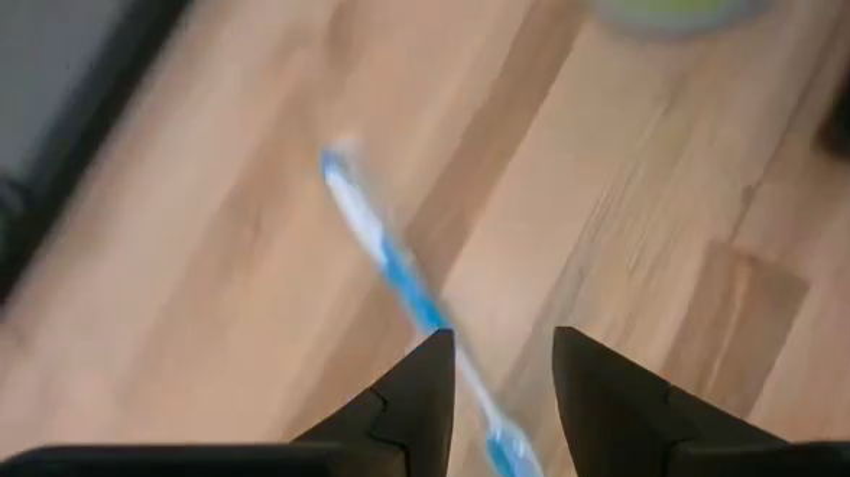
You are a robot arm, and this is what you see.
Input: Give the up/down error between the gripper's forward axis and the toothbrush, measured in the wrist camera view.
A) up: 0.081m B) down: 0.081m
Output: B
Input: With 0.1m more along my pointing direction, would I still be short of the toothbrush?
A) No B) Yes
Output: A
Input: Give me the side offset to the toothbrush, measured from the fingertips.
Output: Right: 0.008m
